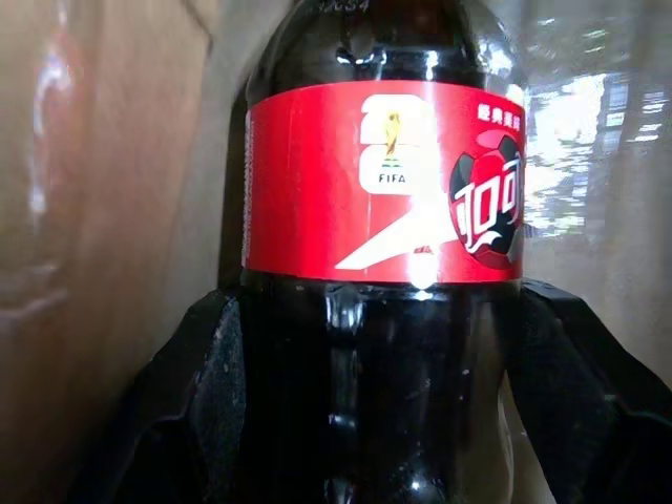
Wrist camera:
1. Say which is more distant from the camera: the surface at <639, 125> or the surface at <229, 327>.
The surface at <639, 125> is the more distant one.
2. Along the viewing direction, how far away is the surface at <466, 410>?
Somewhere near 0.075 m.
3. From where this photo was taken, how far away is the surface at <315, 38>?
Approximately 0.074 m.
4. Using depth, how far is the surface at <315, 38> from the surface at <210, 445>?
Around 0.073 m, point to point.
5. the depth at the surface at <529, 298>?
Somewhere near 0.081 m.
6. How far is the surface at <177, 342> from where the picture was taken?
Looks like 0.071 m.
7. what depth is the surface at <210, 445> at
Around 0.067 m.
